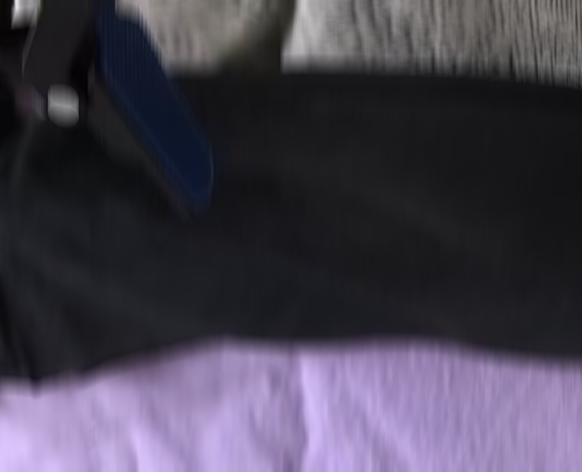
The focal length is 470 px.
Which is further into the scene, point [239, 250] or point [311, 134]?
Point [239, 250] lies farther out.
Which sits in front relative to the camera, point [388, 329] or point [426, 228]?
Going with point [426, 228].
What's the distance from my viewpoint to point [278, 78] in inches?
6.9in or so.
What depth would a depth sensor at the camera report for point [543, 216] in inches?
Its depth is about 6.0in.
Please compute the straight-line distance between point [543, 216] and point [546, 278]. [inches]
Straight line: 1.1in.
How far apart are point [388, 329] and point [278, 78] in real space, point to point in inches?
Roughly 5.9in in a straight line.
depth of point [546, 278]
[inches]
Maybe 6.5in.
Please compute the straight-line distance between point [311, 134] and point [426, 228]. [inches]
roughly 2.4in
